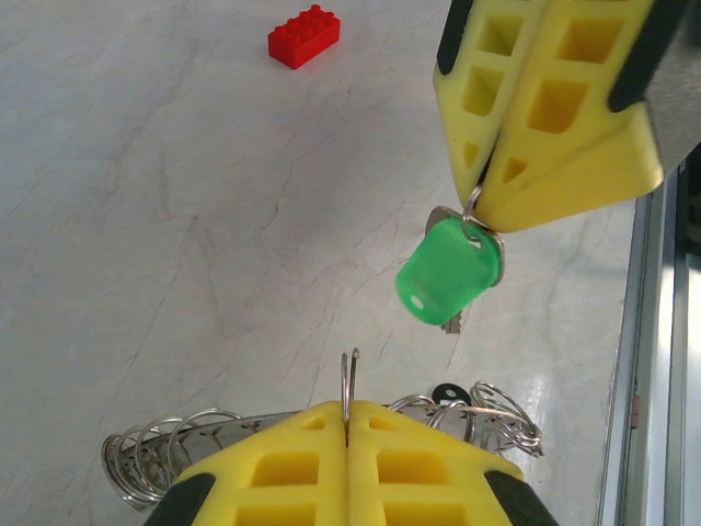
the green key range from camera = 0.109m
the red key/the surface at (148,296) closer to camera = No red key in view
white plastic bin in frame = False
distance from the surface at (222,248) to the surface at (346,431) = 0.217m
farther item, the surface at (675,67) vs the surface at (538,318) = The surface at (538,318)
